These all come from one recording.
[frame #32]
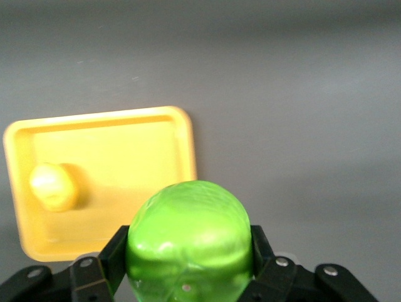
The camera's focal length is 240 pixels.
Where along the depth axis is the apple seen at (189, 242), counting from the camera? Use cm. 12.7
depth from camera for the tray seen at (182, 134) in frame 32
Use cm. 41.1
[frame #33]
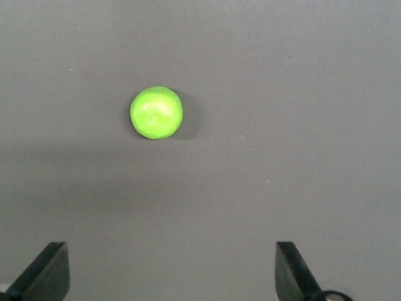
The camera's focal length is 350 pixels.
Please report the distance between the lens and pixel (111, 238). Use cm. 62.4
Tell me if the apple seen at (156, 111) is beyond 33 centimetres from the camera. Yes.
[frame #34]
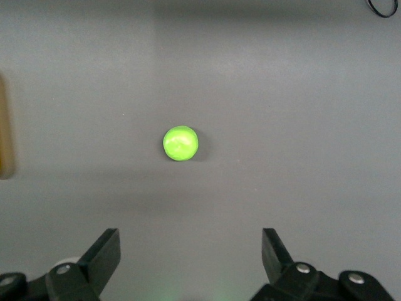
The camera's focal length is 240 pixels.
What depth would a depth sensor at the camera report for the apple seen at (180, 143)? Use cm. 51.1
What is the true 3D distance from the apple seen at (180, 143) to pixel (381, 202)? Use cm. 53.0
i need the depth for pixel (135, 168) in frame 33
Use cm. 58.8
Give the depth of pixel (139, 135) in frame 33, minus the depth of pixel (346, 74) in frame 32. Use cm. 15.7
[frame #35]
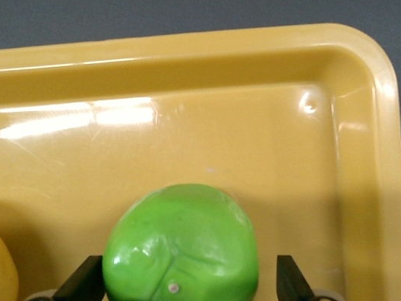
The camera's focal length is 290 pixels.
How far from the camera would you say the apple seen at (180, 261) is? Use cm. 11.8
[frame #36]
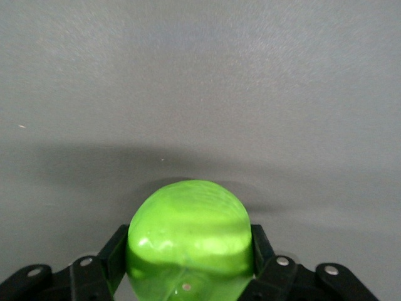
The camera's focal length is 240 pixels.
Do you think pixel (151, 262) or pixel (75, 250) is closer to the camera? pixel (151, 262)
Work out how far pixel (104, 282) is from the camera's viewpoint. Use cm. 9.3
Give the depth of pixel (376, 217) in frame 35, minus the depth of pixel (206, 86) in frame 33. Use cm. -39.4
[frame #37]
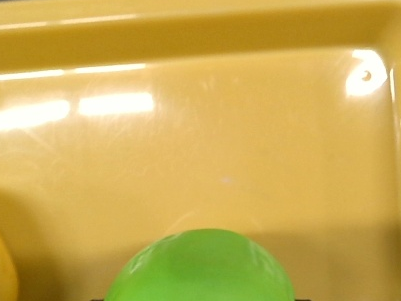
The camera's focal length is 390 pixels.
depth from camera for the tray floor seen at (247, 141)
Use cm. 20.4
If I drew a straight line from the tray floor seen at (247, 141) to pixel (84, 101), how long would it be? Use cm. 8.9
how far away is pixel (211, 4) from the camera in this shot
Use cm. 17.8
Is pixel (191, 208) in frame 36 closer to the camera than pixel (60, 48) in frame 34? Yes.
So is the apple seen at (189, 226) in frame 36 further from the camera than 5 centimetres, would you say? Yes.
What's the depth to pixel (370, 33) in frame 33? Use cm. 53.6
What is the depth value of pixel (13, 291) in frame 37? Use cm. 18.3
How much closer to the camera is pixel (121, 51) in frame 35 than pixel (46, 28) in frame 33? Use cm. 36.1
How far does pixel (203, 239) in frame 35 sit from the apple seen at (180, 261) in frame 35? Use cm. 1.3
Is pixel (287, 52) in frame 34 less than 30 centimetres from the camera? No.
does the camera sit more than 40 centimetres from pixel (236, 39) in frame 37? No.
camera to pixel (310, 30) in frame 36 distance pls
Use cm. 17.0
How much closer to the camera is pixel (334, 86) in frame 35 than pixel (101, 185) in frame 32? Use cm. 27.8
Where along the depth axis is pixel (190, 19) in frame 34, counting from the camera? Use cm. 52.5
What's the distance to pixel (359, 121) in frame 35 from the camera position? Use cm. 16.6
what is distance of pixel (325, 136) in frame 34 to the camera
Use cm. 57.5
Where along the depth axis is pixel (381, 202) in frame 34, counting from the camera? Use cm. 60.9
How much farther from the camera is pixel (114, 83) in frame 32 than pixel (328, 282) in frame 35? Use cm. 25.5
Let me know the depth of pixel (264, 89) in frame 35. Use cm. 18.6
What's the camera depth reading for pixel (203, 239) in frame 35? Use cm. 12.1
